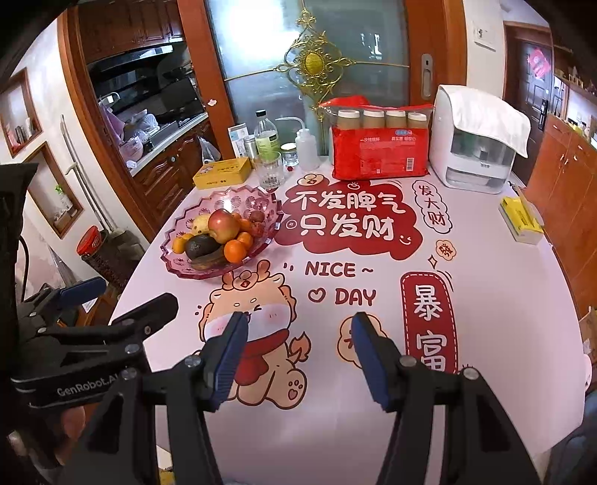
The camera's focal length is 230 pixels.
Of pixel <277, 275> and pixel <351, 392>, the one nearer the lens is pixel <351, 392>.
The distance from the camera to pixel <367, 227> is 47.9 cm.
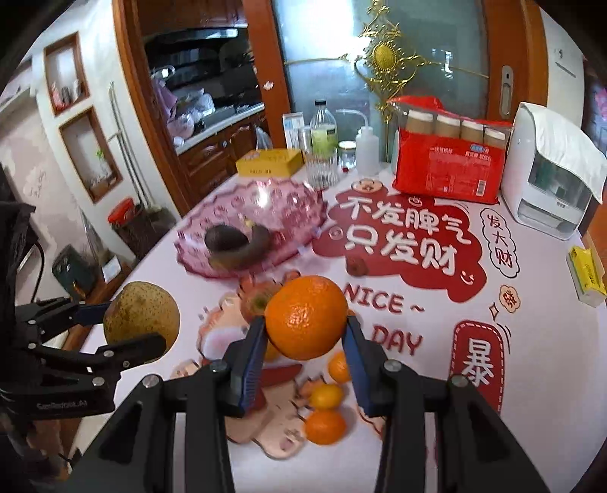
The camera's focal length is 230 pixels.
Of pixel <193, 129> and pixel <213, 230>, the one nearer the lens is pixel <213, 230>.
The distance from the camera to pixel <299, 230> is 41.9 cm.
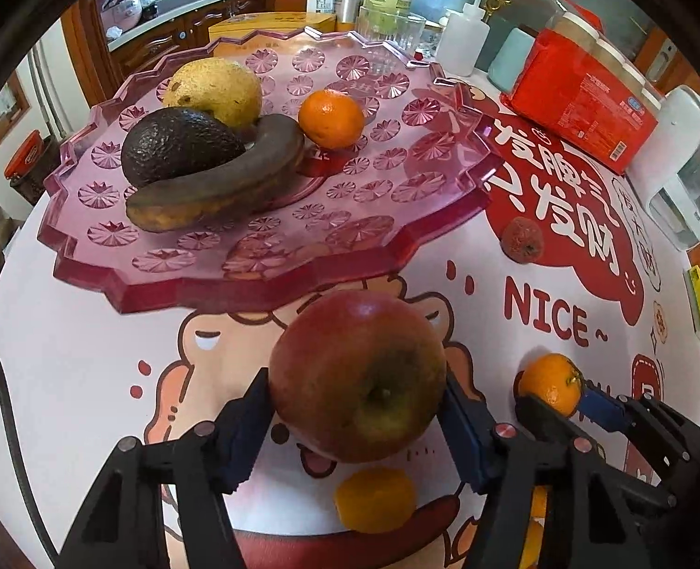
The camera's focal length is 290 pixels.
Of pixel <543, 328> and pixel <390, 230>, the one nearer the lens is pixel <390, 230>.
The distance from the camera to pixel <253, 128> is 16.7 cm.
